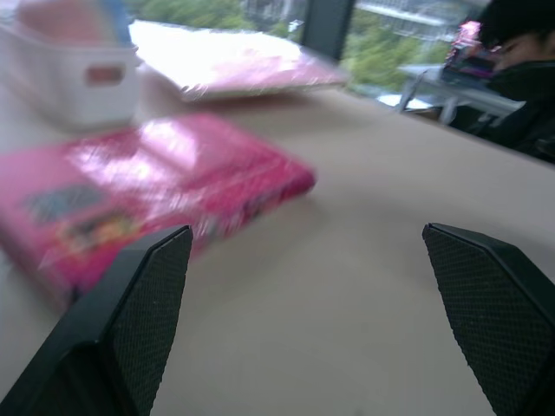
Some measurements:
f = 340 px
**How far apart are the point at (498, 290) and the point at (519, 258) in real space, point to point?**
0.9 cm.

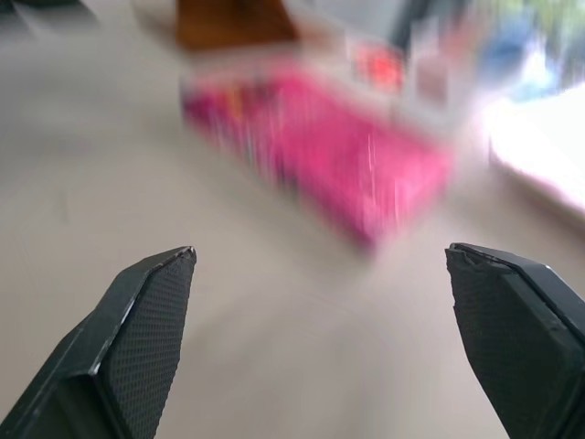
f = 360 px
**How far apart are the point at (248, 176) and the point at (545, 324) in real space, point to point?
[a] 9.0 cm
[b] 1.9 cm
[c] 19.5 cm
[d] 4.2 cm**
c

